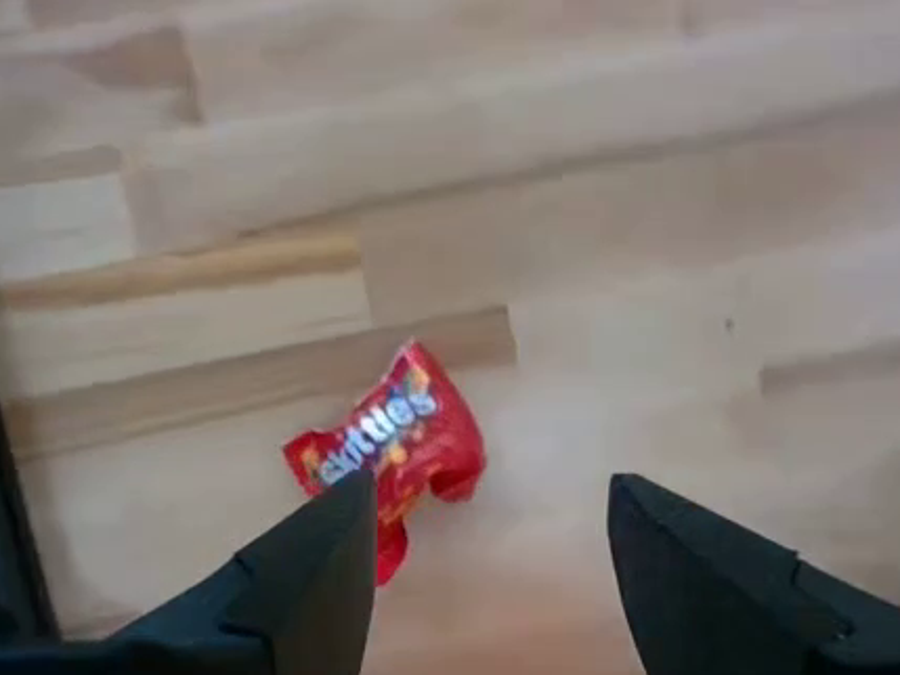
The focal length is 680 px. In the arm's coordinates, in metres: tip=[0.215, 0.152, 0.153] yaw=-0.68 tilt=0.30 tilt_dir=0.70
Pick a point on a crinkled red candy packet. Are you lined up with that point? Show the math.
Crinkled red candy packet: at (408, 437)
Where the gripper would land: (441, 414)
Error right in the image ≈ -0.012 m
Error up in the image ≈ -0.007 m
Image right, in the arm's axes = (cos(yaw), sin(yaw)) = (cos(-0.68), sin(-0.68)) = (0.778, -0.629)
Image up, in the arm's axes = (-sin(yaw), cos(yaw)) = (0.629, 0.778)
Move = error right · image right + error up · image up = -0.012 · (0.778, -0.629) + (-0.007) · (0.629, 0.778) = (-0.014, 0.002) m
New position = tip + move = (0.215, 0.152) + (-0.014, 0.002) = (0.201, 0.154) m
Distance to move = √((-0.014)² + 0.002²) = 0.014 m
Lined up (within 0.02 m)? 0.014 < 0.02, so yes
